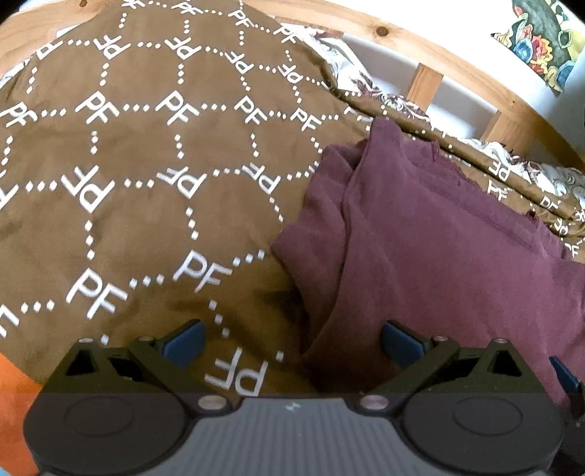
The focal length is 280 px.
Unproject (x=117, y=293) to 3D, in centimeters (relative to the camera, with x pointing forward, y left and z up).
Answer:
(13.3, 10.0, -3.0)

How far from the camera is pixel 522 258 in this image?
0.250 meters

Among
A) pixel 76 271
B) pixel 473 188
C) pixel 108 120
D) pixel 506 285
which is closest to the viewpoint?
pixel 76 271

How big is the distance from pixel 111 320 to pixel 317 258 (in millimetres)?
133

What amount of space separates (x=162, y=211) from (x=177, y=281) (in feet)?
0.164

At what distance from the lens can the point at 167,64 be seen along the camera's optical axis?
192 millimetres

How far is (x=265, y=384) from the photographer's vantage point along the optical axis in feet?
0.449

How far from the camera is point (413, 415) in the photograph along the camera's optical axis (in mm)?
48

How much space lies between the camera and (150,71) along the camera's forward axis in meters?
0.182

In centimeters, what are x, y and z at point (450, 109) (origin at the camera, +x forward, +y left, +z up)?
(43.6, -30.5, 25.6)

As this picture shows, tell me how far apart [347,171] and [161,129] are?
6.40 inches

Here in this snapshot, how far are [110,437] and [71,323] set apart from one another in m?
0.108

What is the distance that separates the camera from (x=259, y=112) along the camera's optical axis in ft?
0.827

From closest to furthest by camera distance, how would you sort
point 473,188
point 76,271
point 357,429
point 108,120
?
point 357,429
point 76,271
point 108,120
point 473,188

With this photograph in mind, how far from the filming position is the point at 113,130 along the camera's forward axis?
0.162 meters

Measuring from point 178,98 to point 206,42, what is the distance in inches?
3.30

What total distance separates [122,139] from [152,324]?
13.4 cm

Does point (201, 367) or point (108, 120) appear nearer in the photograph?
point (201, 367)

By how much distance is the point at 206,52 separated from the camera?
8.61 inches

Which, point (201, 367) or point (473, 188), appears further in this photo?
point (473, 188)

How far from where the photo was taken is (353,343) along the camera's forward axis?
5.83 inches

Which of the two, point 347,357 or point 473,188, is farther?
point 473,188

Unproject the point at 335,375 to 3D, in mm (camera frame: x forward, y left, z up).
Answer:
(146, -25, -80)
